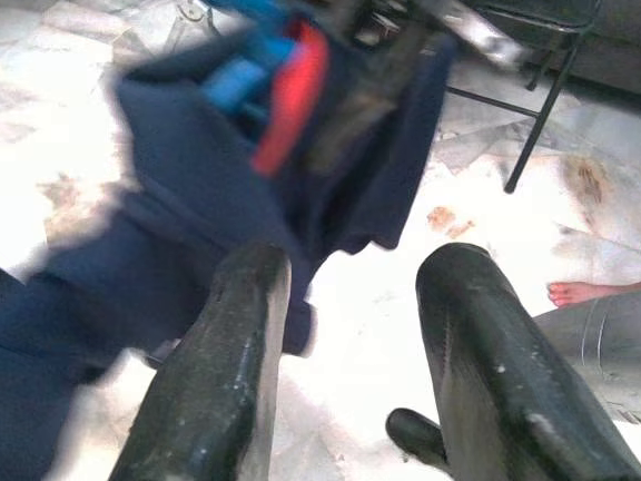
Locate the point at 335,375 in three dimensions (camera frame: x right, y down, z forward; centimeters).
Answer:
(2.8, 25.3, 82.2)

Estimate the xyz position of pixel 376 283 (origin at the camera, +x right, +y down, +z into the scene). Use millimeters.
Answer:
(117, 91, 931)

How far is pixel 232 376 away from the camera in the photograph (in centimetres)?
5.7

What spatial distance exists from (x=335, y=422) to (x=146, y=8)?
4.388 ft

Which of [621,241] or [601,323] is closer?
[601,323]

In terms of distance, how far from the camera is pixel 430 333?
0.298ft

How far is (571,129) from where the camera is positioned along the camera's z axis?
1.266 meters

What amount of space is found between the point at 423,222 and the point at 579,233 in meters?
0.387

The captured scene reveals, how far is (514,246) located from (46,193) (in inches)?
42.52

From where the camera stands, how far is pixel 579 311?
0.350 m

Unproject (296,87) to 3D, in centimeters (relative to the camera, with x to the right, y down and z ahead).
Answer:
(-1.1, -6.7, 19.6)

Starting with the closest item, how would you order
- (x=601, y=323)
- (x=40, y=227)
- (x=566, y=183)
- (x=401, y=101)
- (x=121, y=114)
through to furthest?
(x=121, y=114) < (x=401, y=101) < (x=601, y=323) < (x=40, y=227) < (x=566, y=183)

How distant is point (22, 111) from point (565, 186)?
1.409 m

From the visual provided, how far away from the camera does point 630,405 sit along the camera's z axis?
12.45 inches

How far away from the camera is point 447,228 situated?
1.033 metres

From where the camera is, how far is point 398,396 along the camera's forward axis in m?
0.809

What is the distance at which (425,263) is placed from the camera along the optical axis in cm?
9.9

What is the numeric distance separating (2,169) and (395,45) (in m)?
1.139

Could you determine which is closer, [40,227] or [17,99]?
[40,227]

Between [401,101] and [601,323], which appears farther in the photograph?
[601,323]

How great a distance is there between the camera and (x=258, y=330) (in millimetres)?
65

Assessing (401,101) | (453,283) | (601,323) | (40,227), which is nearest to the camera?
(453,283)

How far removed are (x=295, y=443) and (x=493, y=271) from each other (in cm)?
75.6
